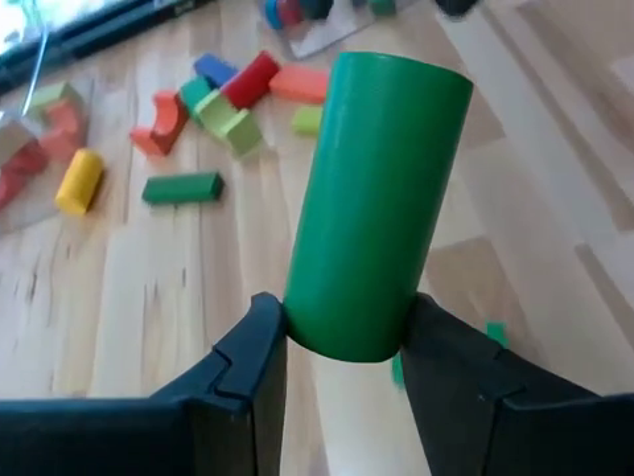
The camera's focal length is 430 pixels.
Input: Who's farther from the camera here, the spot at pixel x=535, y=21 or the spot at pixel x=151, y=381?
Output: The spot at pixel x=535, y=21.
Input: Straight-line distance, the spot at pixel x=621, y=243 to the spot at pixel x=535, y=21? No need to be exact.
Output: 22 centimeters.
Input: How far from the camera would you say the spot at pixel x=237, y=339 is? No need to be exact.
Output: 8 centimeters.
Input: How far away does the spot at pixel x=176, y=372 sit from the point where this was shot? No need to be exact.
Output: 30 centimeters.
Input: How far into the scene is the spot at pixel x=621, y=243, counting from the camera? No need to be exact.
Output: 26 centimeters.
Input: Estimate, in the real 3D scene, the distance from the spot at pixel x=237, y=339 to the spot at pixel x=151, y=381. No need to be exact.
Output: 27 centimeters.
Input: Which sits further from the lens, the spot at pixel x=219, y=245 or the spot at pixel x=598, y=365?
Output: The spot at pixel x=219, y=245.
